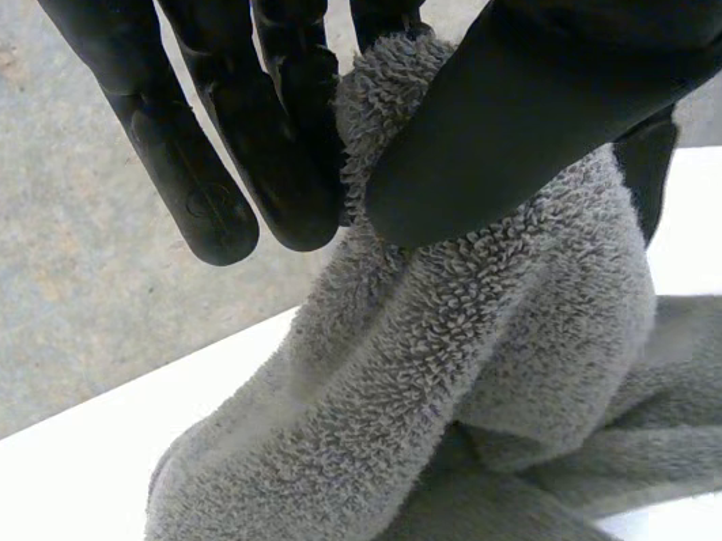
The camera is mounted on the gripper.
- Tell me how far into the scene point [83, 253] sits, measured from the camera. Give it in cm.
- 65.7 cm
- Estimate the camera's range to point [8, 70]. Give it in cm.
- 59.9 cm
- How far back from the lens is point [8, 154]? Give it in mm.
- 612 mm
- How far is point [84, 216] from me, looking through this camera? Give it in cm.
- 65.1 cm
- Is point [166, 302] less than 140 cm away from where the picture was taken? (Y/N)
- Y
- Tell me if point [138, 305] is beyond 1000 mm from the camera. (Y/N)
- N
